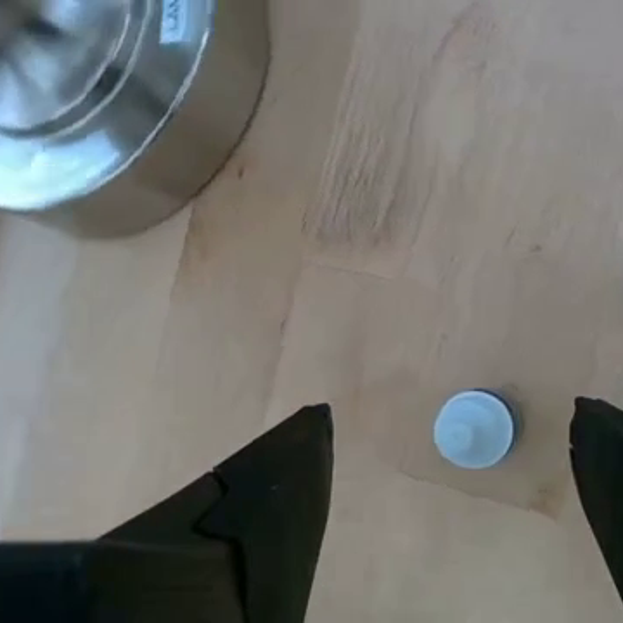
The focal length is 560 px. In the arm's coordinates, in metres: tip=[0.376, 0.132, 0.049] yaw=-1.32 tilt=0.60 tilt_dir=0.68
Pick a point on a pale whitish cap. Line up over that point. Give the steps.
Pale whitish cap: at (469, 430)
Going straight down, the gripper lands at: (462, 415)
Error right in the picture ≈ 0.001 m
Error up in the picture ≈ -0.002 m
Picture right, in the arm's axes = (cos(yaw), sin(yaw)) = (cos(-1.32), sin(-1.32)) = (0.248, -0.969)
Picture up, in the arm's axes = (-sin(yaw), cos(yaw)) = (0.969, 0.248)
Move = error right × picture right + error up × picture up = 0.001 × (0.248, -0.969) + (-0.002) × (0.969, 0.248) = (-0.002, -0.001) m
New position = tip + move = (0.376, 0.132) + (-0.002, -0.001) = (0.374, 0.131) m
Distance to move = √((-0.002)² + (-0.001)²) = 0.002 m
Lined up before moving (within 0.02 m)? 0.002 < 0.02, so yes
